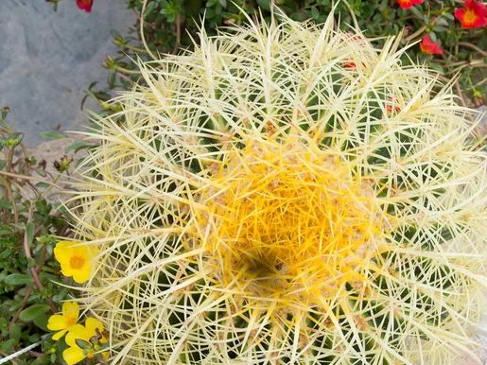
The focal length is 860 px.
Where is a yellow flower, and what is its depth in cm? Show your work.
Location: (84, 336)
Endpoints: (66, 362), (98, 321)
Apparent size = sqrt((98 - 66)**2 + (362 - 321)**2) = 52 px
True size ~ 4.2 cm
Distance = focal length * true size / apparent size = 860 * 4.2 / 52 = 69.5 cm
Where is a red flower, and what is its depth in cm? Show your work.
Location: (472, 14)
Endpoints: (455, 14), (486, 14)
Apparent size = 486 - 455 = 31 px
True size ~ 3.1 cm
Distance = focal length * true size / apparent size = 860 * 3.1 / 31 = 86.0 cm
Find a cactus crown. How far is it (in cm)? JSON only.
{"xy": [286, 236], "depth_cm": 60.0}
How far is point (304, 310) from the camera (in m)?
0.593
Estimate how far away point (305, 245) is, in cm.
58.7
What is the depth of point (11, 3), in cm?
107.5
